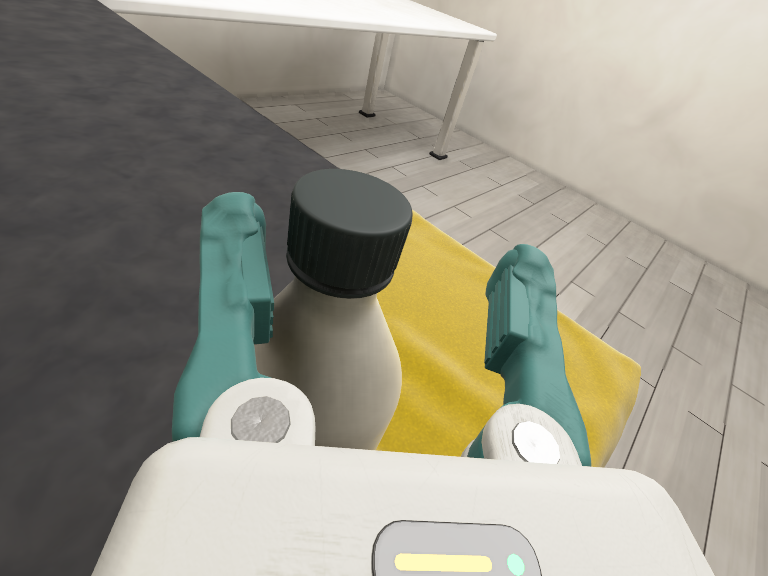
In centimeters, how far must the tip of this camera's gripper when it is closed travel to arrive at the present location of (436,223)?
186.2

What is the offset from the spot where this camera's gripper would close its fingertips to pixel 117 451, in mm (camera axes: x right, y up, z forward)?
(-150, -105, 92)

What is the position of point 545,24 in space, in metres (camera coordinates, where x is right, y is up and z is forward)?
(1.033, 1.685, 2.437)

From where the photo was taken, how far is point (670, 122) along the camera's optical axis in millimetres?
2207

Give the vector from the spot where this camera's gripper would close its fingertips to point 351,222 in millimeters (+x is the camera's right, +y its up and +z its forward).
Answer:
(-8, 2, -32)

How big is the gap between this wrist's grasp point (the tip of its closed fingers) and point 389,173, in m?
2.211

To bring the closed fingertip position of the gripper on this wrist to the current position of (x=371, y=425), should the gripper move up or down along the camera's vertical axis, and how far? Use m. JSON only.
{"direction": "down", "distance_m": 0.060}

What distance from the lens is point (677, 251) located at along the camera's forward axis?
2.350 m

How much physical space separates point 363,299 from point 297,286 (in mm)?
20

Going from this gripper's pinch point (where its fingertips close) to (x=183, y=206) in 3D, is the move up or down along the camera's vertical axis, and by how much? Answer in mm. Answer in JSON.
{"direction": "up", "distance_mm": 69}

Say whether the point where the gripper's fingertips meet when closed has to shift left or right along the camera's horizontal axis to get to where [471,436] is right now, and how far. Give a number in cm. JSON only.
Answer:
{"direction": "right", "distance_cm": 6.1}

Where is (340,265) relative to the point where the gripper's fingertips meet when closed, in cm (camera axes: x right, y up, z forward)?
(-1.1, -0.8, -2.8)

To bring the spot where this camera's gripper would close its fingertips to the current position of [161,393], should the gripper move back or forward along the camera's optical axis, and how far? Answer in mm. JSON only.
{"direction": "forward", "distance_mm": 121}

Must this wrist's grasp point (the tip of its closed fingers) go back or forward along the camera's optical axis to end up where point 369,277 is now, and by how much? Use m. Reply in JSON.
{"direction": "back", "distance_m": 0.023}

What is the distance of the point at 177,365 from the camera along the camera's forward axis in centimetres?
26.0

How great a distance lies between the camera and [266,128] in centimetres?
56.4

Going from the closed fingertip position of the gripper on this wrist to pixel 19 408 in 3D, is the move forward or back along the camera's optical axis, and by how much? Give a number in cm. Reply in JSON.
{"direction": "forward", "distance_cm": 9.6}

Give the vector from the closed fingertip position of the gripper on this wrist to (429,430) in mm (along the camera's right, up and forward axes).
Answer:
(31, -111, 139)

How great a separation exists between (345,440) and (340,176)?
8.4cm

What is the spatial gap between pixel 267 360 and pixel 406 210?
0.064 metres
